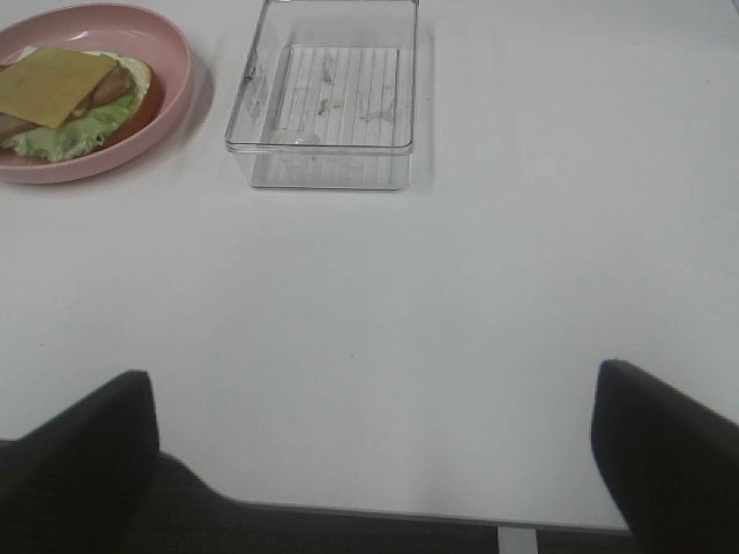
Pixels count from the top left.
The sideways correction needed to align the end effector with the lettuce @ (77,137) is 21 centimeters left.
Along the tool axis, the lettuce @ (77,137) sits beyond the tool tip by 35 centimeters.
